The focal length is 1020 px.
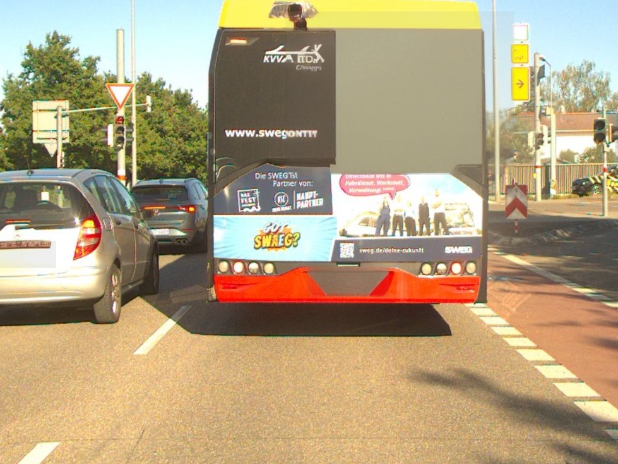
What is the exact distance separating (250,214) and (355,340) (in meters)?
1.50

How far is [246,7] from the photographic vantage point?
9045 mm

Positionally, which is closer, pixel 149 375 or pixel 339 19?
pixel 149 375

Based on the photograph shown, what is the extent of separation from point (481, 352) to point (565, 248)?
12.8 metres

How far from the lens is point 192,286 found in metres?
14.4

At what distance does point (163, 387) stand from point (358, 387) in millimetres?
1407

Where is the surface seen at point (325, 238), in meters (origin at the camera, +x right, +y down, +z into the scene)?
(0.15, 0.06, 9.08)

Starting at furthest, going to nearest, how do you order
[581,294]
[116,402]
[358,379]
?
1. [581,294]
2. [358,379]
3. [116,402]

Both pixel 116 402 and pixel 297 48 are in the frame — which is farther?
pixel 297 48

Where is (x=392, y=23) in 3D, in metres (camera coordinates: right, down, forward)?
(0.75, -1.76, 8.96)

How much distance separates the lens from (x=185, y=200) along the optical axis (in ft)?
64.8

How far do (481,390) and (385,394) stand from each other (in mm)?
839

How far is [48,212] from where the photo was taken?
411 inches

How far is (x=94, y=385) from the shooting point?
760 cm

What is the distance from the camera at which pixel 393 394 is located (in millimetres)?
7396

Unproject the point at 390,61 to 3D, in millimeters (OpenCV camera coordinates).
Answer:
(714, -1434, 8891)

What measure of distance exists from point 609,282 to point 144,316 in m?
7.10

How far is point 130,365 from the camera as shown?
8.40 metres

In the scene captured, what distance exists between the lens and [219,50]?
894 centimetres

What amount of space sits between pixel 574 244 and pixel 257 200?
14.3 metres

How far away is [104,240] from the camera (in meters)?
10.6

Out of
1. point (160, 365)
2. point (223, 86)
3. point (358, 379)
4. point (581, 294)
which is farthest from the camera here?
point (581, 294)
